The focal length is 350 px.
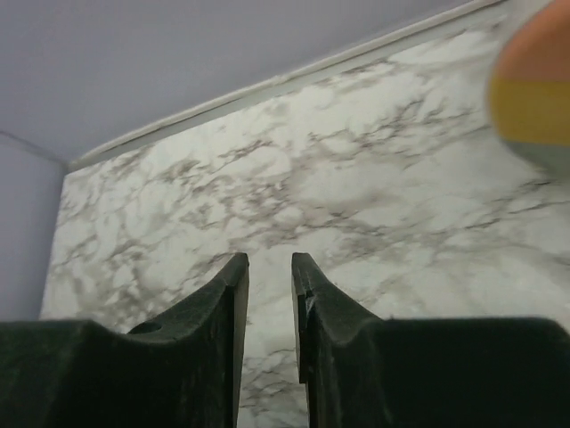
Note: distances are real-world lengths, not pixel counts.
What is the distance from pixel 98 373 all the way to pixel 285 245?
0.424m

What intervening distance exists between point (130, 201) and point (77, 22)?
305mm

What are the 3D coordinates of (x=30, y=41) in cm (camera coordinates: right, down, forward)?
(-35.8, -24.3, 48.4)

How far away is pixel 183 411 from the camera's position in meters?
0.061

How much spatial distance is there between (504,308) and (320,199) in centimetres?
22.9

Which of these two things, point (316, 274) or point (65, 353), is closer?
point (65, 353)

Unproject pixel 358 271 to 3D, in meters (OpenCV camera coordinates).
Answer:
(0.082, 0.063, 0.399)

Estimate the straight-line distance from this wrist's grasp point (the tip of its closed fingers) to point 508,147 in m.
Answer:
0.224

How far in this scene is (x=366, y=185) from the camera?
41.8 cm

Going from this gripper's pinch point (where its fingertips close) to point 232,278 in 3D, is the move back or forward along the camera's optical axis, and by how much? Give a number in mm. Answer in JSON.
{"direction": "back", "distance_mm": 38}

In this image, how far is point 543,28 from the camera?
0.157m

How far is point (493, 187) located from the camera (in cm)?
34.6

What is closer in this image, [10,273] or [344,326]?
[344,326]

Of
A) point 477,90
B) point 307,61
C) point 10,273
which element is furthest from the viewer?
point 10,273

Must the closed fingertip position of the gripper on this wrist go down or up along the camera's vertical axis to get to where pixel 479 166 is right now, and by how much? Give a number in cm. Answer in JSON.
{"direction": "up", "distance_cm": 6.9}

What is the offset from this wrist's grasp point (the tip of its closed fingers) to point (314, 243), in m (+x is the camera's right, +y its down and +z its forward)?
(0.042, 0.017, 0.286)

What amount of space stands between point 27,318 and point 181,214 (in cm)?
47.2

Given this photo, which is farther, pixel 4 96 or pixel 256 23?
pixel 4 96

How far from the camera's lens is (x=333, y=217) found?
431 mm

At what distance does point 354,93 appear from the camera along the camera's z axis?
45.7cm

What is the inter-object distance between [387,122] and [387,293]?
202 millimetres

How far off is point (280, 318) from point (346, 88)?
310mm

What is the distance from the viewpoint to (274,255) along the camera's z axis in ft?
1.518

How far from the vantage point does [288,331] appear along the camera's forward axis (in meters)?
0.427

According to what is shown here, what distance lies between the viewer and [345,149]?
0.444 metres

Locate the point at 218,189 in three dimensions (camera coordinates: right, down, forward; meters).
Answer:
(-0.105, -0.040, 0.544)

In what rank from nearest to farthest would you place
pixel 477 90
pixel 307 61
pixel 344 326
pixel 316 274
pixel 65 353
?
1. pixel 65 353
2. pixel 344 326
3. pixel 316 274
4. pixel 477 90
5. pixel 307 61
